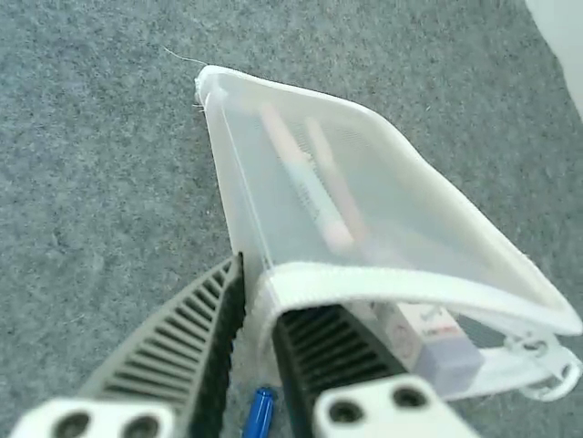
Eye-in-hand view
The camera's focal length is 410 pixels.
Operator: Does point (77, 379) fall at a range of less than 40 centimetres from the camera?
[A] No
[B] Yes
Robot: [B]
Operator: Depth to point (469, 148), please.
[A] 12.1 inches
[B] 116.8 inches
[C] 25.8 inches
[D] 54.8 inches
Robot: [A]
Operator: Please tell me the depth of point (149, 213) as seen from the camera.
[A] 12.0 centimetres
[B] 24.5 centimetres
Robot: [B]
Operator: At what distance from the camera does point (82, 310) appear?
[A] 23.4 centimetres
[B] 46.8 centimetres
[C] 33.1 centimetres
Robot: [A]
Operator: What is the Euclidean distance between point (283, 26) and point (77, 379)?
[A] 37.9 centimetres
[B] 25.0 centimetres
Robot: [B]
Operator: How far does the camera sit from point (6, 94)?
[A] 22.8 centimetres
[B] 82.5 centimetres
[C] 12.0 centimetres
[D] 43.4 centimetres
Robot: [A]
